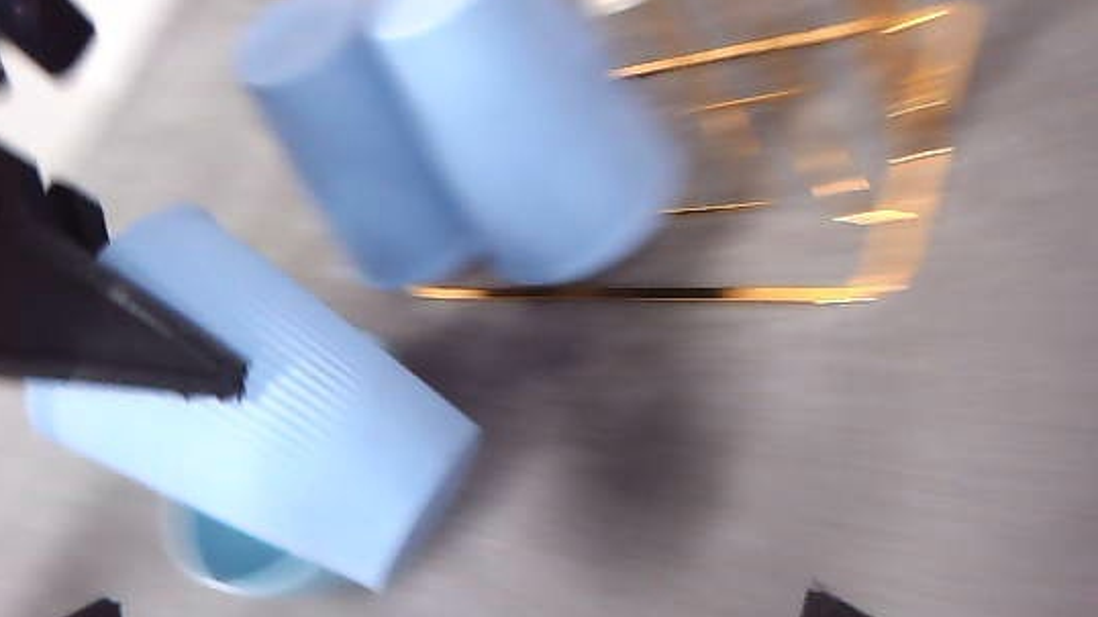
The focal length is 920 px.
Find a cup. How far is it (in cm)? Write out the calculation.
Pixel: (337, 458)
Edges: (201, 512), (318, 301)
Size in pixels = sqrt((318 - 201)**2 + (512 - 301)**2) = 241 px
Actual size ~ 6.5 cm
Depth = focal length * actual size / size in pixels = 920 * 6.5 / 241 = 24.8 cm
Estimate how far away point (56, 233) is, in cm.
21.6
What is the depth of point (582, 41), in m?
0.299
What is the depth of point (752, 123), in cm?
38.2
